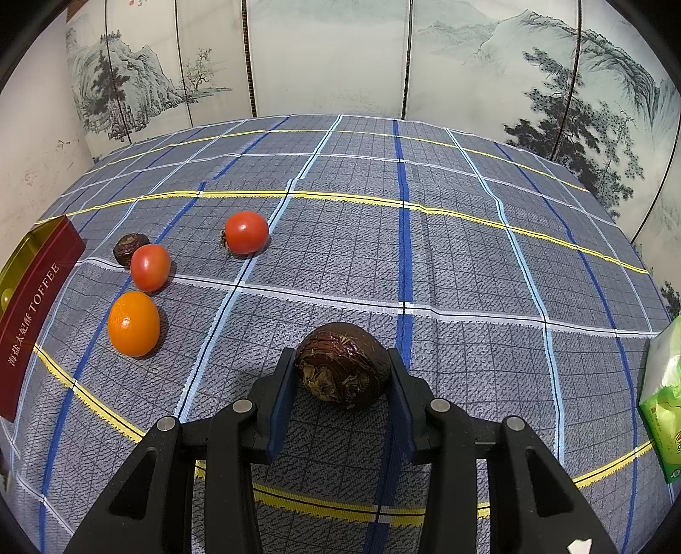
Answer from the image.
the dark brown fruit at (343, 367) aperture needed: 37 millimetres.
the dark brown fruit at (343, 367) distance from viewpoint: 91 millimetres.
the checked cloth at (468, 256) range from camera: 175 millimetres.
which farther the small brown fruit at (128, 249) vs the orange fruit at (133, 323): The small brown fruit.
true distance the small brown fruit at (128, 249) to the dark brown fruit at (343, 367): 193 millimetres.
